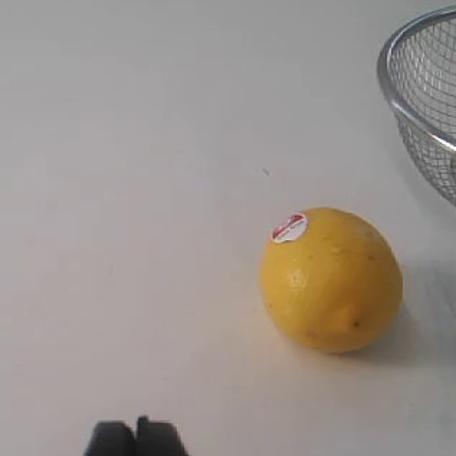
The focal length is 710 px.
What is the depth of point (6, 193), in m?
0.39
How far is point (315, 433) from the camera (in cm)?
26.9
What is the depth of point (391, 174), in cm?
39.9
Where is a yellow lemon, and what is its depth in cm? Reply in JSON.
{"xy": [331, 278], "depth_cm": 26.6}
